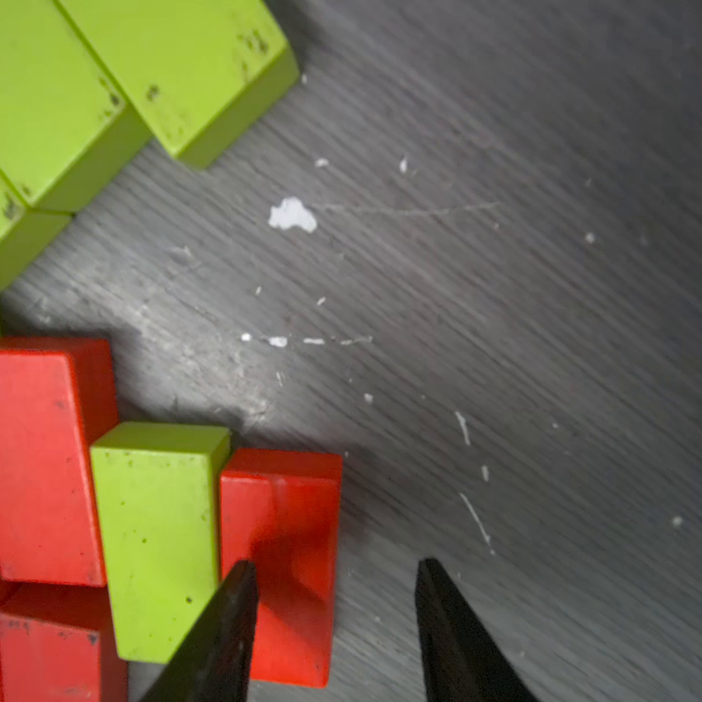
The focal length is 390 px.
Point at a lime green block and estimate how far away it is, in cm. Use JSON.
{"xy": [160, 534], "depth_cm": 9.6}
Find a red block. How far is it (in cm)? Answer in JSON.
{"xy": [288, 516], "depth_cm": 9.3}
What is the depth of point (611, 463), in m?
0.096
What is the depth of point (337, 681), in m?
0.120
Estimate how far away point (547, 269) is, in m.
0.087
